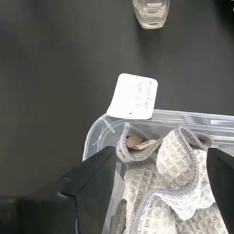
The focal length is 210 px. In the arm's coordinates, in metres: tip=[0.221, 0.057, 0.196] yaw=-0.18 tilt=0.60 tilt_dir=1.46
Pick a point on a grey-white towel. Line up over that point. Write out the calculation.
Grey-white towel: pixel (169, 172)
Going straight down, the gripper lands at: (162, 158)
Gap right in the picture ≈ 0.005 m
Gap up in the picture ≈ -0.010 m
Picture right, in the arm's axes = (cos(yaw), sin(yaw)) = (cos(-0.18), sin(-0.18)) = (0.984, -0.179)
Picture up, in the arm's axes = (-sin(yaw), cos(yaw)) = (0.179, 0.984)
Move = gap right × picture right + gap up × picture up = 0.005 × (0.984, -0.179) + (-0.010) × (0.179, 0.984) = (0.003, -0.011) m
Goal = tip + move = (0.221, 0.057) + (0.003, -0.011) = (0.224, 0.046) m
Distance to move = √(0.003² + (-0.011)²) = 0.011 m
Lined up before moving (within 0.02 m)? 0.011 < 0.02, so yes
